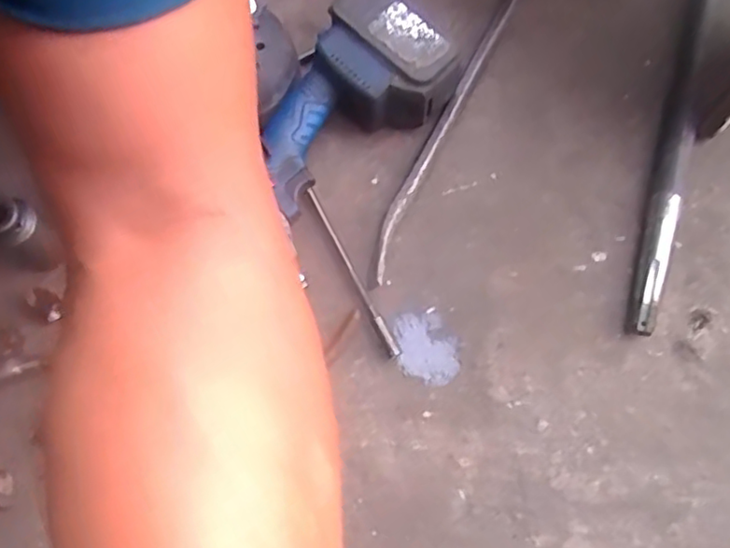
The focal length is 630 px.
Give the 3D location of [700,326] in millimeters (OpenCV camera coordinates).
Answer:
(278, 43, 527)

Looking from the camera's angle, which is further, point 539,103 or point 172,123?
point 539,103

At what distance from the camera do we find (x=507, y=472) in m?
0.493

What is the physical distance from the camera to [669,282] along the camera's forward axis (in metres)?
0.536

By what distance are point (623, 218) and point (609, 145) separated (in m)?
0.071

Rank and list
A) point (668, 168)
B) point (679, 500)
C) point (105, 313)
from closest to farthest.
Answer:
point (105, 313)
point (679, 500)
point (668, 168)

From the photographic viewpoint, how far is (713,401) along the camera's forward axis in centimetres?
51.1

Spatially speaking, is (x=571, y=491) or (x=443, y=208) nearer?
(x=571, y=491)

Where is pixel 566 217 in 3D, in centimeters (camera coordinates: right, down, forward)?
(17.6, -5.0, 55.6)

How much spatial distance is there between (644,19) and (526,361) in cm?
36.1

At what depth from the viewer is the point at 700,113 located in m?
0.599

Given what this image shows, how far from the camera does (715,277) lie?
54.0cm

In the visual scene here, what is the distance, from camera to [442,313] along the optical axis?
527 mm

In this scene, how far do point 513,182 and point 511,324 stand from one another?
130 millimetres

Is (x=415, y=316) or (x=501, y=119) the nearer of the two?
(x=415, y=316)

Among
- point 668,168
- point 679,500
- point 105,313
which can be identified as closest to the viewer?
point 105,313

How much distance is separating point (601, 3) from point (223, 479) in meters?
0.632

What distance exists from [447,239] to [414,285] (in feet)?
0.169

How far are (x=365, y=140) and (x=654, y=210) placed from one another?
0.258m

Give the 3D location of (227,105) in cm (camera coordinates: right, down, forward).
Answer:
(-4.2, -5.1, 19.1)

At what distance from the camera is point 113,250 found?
18.4 cm

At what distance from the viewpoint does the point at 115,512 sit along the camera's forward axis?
0.148 m

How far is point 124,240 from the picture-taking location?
184mm
